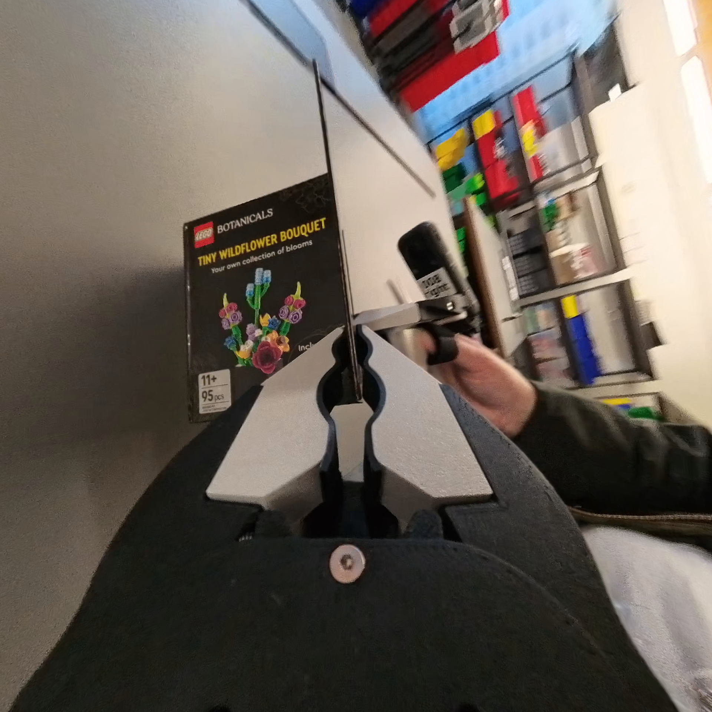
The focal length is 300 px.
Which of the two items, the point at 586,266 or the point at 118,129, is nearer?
the point at 118,129

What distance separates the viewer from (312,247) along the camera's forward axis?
15.9 centimetres

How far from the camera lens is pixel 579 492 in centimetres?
33.2

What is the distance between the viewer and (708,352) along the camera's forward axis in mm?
3586

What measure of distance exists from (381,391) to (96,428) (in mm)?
183

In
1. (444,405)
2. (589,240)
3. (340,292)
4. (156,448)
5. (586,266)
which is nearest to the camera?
(444,405)

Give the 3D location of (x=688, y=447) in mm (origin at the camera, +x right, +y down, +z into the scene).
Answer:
(357, 98, 321)

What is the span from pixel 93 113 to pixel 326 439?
0.289m

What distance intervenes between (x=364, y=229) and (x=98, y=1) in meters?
0.362

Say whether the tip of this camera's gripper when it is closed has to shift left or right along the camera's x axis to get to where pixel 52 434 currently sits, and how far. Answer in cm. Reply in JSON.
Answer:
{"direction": "left", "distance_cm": 16.3}

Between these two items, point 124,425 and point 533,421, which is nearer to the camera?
point 124,425

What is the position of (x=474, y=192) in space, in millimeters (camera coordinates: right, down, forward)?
(1650, -2273, 4147)

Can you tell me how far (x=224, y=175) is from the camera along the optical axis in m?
0.290

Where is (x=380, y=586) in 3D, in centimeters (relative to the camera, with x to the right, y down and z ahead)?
(0.4, 3.7, 4.7)

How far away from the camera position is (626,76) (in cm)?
362.7

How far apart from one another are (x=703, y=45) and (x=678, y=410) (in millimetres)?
3894

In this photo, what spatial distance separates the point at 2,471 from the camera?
0.145m

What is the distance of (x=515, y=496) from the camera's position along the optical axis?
2.52 inches

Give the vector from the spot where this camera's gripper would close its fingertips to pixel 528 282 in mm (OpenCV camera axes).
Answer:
(2284, -964, 3799)

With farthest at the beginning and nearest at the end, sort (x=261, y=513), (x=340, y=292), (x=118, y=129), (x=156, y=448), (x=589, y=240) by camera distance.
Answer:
1. (x=589, y=240)
2. (x=118, y=129)
3. (x=156, y=448)
4. (x=340, y=292)
5. (x=261, y=513)

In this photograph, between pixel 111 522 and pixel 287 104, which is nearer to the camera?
pixel 111 522

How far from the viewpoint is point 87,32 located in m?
0.214

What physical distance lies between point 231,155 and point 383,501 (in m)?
0.357

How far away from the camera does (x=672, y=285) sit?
368.7 centimetres

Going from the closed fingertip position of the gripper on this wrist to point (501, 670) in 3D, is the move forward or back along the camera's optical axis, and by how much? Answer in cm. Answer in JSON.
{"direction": "back", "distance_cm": 11.3}

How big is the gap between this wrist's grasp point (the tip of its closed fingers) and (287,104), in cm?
41.7

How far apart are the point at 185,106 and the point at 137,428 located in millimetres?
283
